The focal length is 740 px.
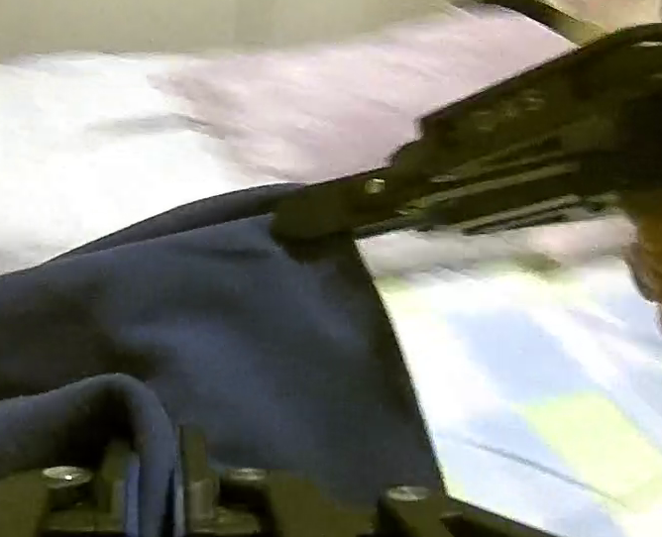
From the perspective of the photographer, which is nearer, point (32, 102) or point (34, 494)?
point (34, 494)

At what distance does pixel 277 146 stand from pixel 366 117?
12.6 centimetres

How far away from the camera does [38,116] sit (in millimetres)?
891

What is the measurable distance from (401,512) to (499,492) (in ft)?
2.014

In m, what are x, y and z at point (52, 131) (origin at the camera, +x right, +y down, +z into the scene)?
(-0.345, -0.174, 0.862)

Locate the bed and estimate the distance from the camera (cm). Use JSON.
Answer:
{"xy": [622, 419], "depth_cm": 80.5}

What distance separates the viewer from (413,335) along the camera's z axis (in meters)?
0.853

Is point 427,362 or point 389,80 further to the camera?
point 389,80

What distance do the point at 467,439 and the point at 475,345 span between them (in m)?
0.172

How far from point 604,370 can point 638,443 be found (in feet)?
0.445

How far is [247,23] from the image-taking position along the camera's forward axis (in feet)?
7.506

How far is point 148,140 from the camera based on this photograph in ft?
3.004

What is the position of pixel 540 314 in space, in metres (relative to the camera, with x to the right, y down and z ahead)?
(0.286, 0.061, 0.966)

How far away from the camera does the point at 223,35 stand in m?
2.271

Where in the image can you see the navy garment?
(77,341)

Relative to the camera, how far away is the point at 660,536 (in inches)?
25.52

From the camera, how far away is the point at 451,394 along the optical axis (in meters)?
0.772

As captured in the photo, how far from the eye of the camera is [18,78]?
99.2 cm

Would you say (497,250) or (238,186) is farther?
(497,250)
